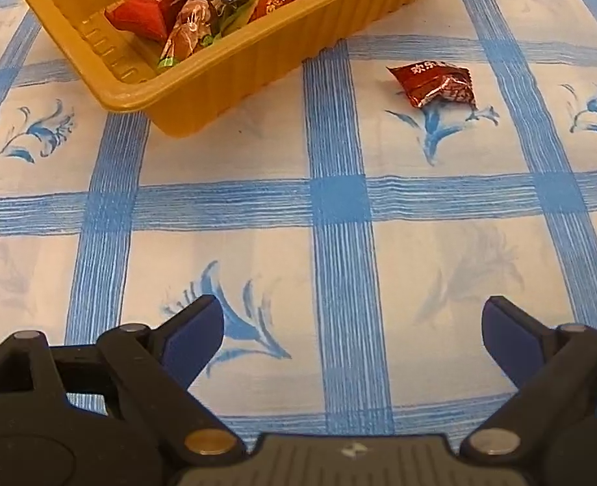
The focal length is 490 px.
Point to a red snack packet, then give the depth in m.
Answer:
[434, 84], 0.251 m

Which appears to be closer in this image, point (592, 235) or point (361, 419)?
point (361, 419)

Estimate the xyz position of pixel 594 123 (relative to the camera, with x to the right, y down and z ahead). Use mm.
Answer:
(182, -71, 253)

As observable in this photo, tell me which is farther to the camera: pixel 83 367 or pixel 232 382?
pixel 232 382

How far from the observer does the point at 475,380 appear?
19.3 cm

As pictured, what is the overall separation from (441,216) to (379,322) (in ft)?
0.205

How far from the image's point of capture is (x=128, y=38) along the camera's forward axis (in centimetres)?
29.6

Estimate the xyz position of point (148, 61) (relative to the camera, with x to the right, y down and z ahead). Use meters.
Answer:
(-0.098, -0.112, 0.284)

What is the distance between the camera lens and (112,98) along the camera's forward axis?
0.598 ft

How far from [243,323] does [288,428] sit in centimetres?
5.0

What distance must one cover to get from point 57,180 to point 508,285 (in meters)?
0.242

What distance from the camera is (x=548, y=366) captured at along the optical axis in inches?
3.01

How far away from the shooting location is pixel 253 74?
0.246 m

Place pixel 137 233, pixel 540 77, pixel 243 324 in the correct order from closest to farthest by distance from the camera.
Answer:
pixel 243 324 → pixel 137 233 → pixel 540 77

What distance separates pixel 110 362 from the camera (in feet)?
0.282

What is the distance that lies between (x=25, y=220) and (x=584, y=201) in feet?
1.003

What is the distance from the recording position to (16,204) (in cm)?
24.1

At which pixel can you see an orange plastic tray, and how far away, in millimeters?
(235,78), 235 millimeters

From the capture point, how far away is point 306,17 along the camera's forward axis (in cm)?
22.9
